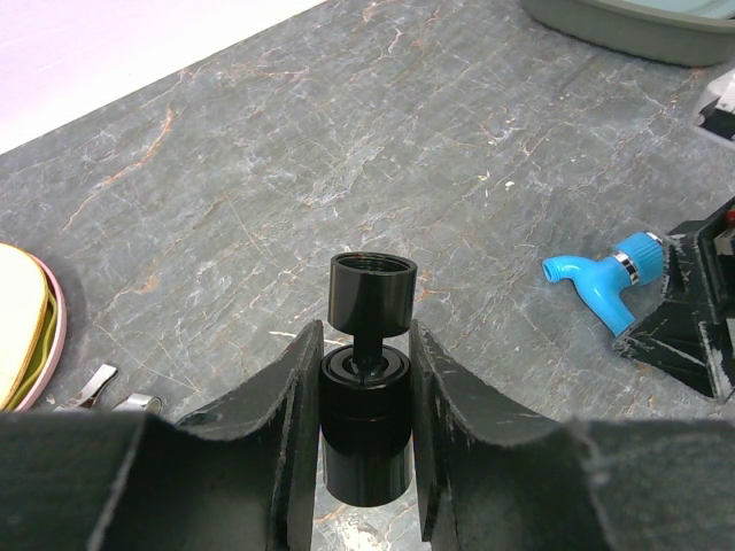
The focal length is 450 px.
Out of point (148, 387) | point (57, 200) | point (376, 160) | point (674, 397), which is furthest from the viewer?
point (57, 200)

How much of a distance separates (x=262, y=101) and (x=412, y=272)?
0.448m

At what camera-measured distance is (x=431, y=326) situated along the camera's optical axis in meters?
0.369

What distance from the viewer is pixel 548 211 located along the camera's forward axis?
0.397 m

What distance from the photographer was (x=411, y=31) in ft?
1.687

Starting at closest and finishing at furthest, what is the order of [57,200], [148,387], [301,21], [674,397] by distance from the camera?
[674,397], [148,387], [57,200], [301,21]

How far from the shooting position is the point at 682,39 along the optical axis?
1.334 feet

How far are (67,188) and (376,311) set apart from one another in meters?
0.512

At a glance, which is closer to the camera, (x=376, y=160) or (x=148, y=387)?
(x=148, y=387)

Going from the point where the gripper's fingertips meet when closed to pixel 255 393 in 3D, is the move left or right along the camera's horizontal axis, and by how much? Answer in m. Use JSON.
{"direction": "left", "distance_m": 0.021}

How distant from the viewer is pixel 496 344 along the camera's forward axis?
35.6 centimetres

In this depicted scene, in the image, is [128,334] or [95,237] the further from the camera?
[95,237]

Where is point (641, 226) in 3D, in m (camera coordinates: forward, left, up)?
(0.380, -0.227, 0.043)

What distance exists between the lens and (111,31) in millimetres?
499

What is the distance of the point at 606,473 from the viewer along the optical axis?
32mm

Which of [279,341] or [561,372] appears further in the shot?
[279,341]

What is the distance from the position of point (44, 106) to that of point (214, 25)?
22.1cm

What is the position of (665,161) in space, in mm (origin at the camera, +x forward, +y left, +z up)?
(402, -263, 104)

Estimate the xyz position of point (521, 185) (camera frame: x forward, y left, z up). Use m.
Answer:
(0.412, -0.135, 0.084)

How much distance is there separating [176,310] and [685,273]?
1.259ft

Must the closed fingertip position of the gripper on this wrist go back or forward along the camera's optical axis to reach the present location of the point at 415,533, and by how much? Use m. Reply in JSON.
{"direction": "back", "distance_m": 0.108}

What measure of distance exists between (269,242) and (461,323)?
191 mm

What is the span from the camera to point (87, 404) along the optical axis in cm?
37.0

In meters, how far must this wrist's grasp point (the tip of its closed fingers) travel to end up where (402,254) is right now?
0.254

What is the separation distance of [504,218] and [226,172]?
11.10 inches

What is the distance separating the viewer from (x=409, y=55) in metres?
0.498

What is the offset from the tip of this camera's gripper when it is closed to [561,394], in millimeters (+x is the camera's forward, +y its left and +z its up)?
(185, -141, -69)
